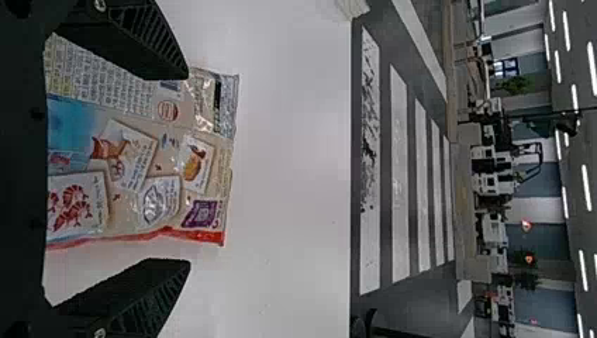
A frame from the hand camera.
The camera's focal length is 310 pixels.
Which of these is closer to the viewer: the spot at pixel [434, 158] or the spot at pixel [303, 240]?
The spot at pixel [303, 240].
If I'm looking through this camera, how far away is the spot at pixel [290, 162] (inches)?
17.5 inches.
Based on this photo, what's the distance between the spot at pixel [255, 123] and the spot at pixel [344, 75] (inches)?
11.4 inches.
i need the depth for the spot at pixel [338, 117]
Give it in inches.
22.7 inches.
